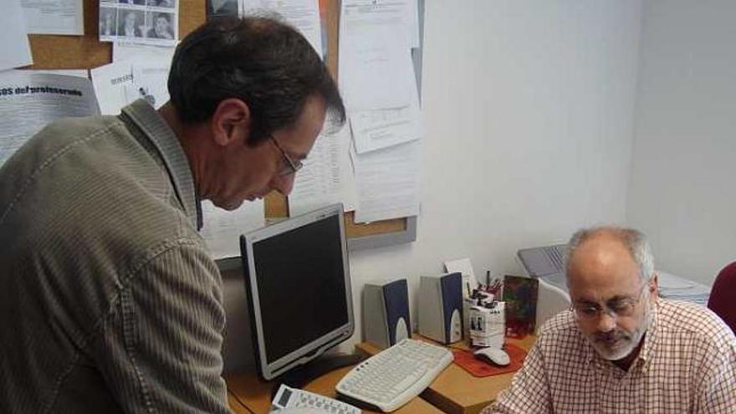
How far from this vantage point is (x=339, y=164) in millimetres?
2119

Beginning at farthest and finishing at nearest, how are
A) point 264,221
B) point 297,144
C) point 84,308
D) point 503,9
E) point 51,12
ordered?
point 503,9, point 264,221, point 51,12, point 297,144, point 84,308

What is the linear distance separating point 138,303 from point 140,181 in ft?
0.47

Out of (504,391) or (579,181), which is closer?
(504,391)

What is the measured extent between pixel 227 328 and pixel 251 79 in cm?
125

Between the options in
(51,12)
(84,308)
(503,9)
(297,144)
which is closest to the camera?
(84,308)

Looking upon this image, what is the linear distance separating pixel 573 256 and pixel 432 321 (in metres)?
0.76

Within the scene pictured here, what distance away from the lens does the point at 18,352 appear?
0.81m

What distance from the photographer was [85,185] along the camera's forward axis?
811 millimetres

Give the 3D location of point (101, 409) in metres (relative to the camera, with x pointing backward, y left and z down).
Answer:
(-0.83, 0.30, 0.23)

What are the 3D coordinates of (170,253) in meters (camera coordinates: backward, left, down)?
(-0.79, 0.21, 0.05)

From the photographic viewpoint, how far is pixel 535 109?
254 cm

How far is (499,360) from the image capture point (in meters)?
2.09

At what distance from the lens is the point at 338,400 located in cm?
184

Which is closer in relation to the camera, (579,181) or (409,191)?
(409,191)

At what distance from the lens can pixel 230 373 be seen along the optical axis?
6.71ft

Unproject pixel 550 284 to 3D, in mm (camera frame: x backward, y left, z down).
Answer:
(-2332, -579, 246)

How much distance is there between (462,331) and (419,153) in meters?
0.57

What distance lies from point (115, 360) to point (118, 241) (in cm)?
13

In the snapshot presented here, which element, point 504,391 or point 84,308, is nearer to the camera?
point 84,308

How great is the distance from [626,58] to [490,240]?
2.91ft

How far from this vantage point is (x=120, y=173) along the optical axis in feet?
2.71

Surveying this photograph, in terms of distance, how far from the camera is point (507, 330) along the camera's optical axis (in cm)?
238
